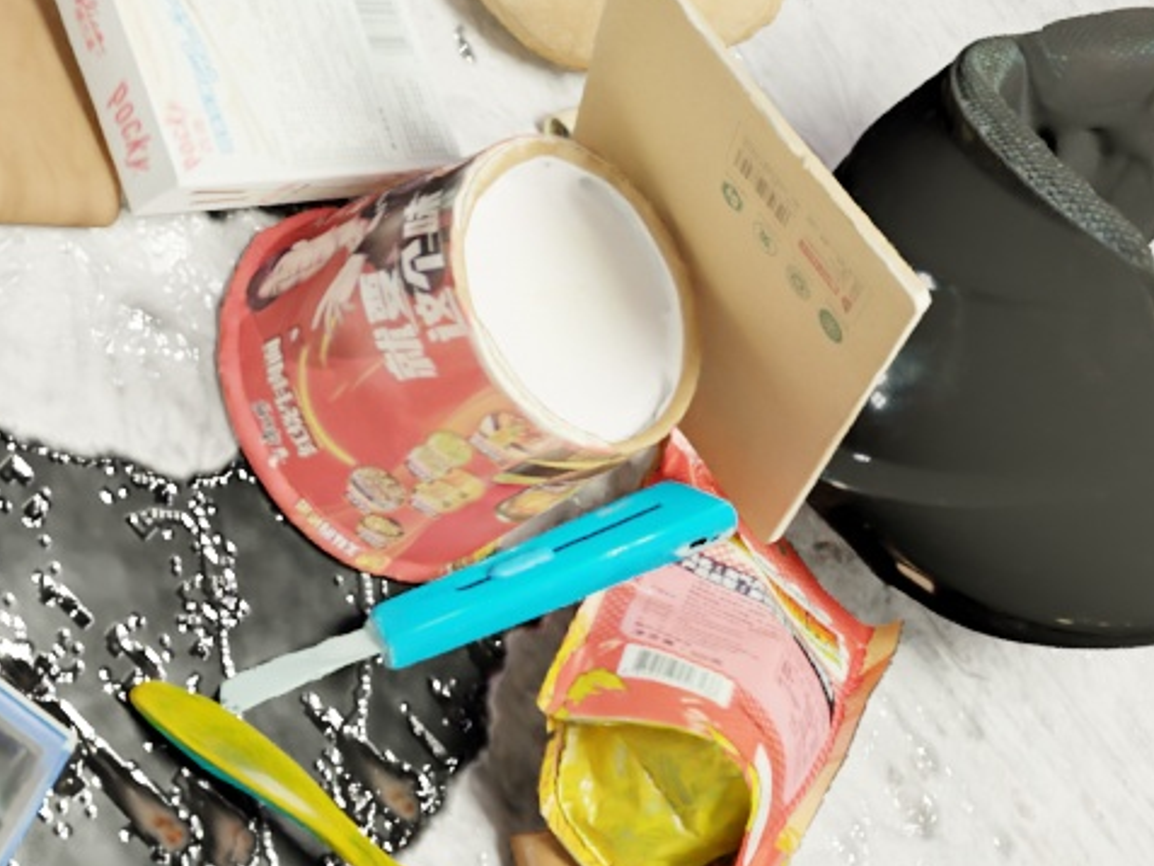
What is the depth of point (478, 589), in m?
0.735
